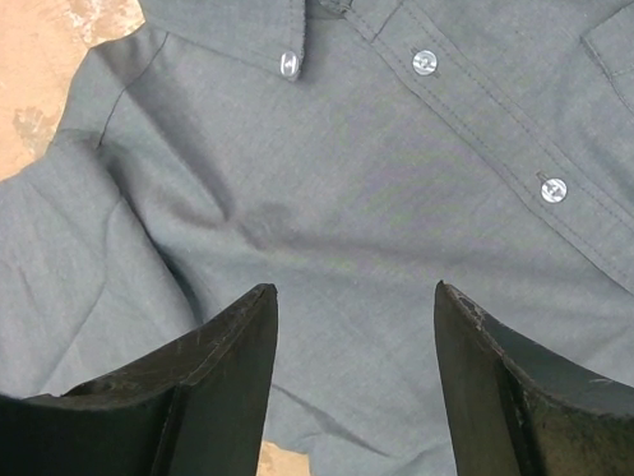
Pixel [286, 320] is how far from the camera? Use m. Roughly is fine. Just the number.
0.28
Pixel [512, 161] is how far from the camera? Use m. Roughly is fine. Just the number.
0.24
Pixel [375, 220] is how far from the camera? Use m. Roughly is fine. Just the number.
0.26
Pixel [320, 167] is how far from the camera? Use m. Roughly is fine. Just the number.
0.26
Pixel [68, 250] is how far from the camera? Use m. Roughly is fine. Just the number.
0.31
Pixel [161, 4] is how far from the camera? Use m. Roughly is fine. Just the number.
0.26
